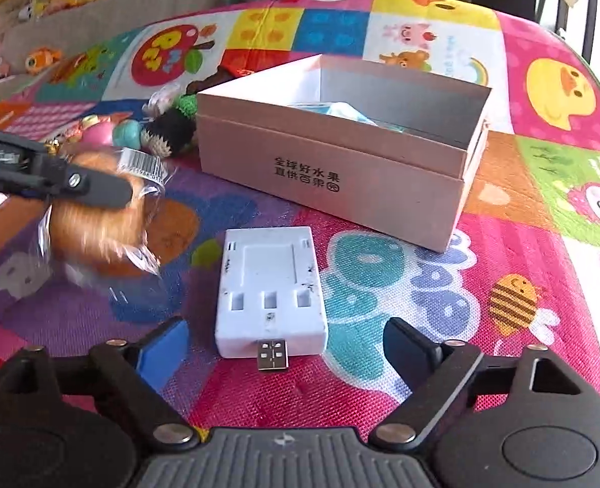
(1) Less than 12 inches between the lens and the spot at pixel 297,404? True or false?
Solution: True
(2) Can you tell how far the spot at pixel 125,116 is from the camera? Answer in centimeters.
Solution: Looks like 43.2 centimeters.
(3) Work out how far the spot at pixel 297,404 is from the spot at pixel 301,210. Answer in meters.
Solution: My estimate is 0.144 meters.
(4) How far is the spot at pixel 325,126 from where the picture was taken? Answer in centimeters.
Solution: Roughly 22.3 centimeters.
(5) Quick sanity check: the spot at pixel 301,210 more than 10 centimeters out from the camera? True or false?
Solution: True
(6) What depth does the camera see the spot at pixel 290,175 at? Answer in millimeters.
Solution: It's about 253 millimeters away.
